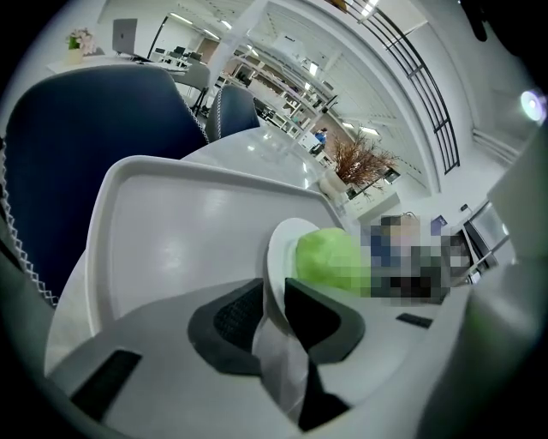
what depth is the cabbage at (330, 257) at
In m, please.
0.123 m.
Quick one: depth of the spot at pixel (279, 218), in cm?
20.4 cm.
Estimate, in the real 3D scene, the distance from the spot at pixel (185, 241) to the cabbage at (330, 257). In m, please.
0.142 m.
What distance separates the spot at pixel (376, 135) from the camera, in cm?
311.8 cm.
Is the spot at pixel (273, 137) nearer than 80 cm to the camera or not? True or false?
True.
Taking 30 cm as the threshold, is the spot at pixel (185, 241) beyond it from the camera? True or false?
False.
